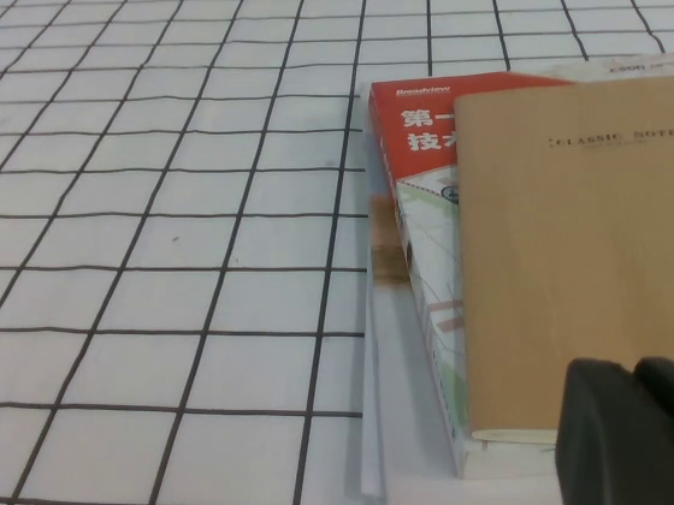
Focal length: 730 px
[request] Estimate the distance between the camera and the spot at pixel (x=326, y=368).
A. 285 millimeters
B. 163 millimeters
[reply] A
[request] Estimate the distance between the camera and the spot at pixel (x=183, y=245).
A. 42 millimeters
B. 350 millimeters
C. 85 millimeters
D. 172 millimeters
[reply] B
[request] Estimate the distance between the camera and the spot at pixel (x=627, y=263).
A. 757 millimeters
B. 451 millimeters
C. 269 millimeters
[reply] C
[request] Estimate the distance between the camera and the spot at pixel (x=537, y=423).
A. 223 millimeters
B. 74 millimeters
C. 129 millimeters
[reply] A
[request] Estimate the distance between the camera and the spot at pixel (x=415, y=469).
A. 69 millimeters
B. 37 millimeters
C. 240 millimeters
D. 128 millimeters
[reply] C
